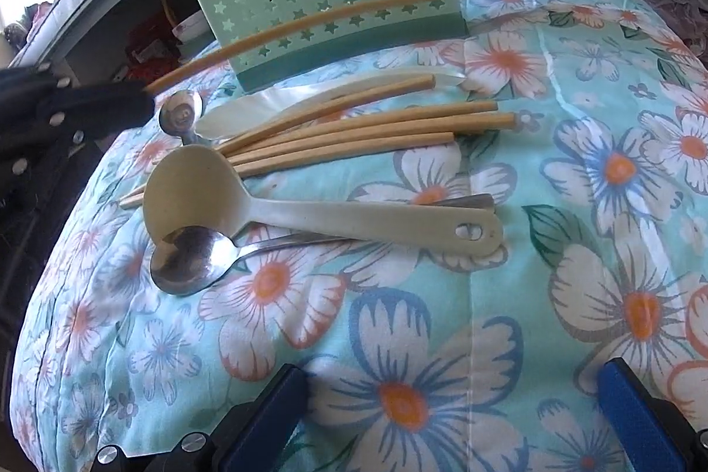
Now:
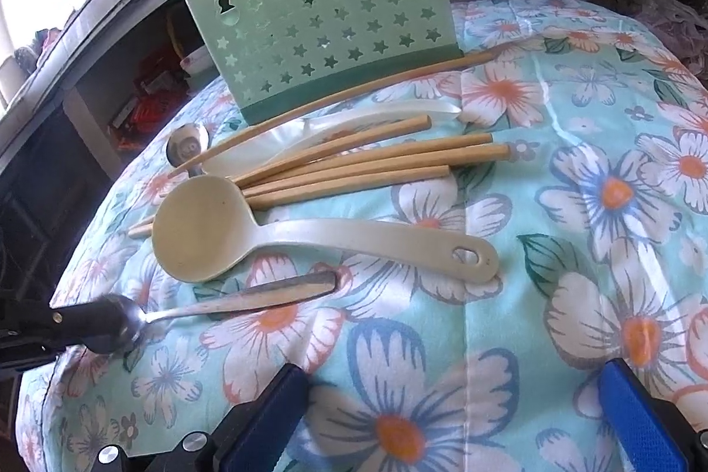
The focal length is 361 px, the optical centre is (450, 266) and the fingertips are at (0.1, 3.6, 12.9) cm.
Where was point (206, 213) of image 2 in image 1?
[198, 183]
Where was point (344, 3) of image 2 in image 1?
out of view
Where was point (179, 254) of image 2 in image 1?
[171, 224]
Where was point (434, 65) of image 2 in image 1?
[437, 33]
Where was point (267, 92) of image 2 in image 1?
[264, 56]
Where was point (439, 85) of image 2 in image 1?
[442, 53]
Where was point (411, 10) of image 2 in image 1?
out of view
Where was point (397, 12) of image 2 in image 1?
out of view
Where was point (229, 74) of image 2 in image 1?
[225, 39]
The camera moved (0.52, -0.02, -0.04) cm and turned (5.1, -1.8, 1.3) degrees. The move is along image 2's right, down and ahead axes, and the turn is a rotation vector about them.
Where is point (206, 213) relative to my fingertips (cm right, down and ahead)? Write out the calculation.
In image 1: (198, 183)
Lens distortion: too large to triangulate
Estimated depth ≈ 14.6 cm
Right of the camera ≈ -12.0 cm
Down from the camera ≈ -2.6 cm
Offset = (right, down, depth) − fingertips = (-12.0, -2.6, 14.6) − (0.1, 3.6, 12.9) = (-12.1, -6.2, 1.7) cm
Between the fingers? no
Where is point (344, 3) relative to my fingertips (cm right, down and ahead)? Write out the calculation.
In image 1: out of view, so can't triangulate
Estimated depth ≈ 18.1 cm
Right of the camera ≈ -6.9 cm
Down from the camera ≈ -17.1 cm
Offset = (right, down, depth) − fingertips = (-6.9, -17.1, 18.1) − (0.1, 3.6, 12.9) = (-7.0, -20.7, 5.2) cm
Between the fingers? no
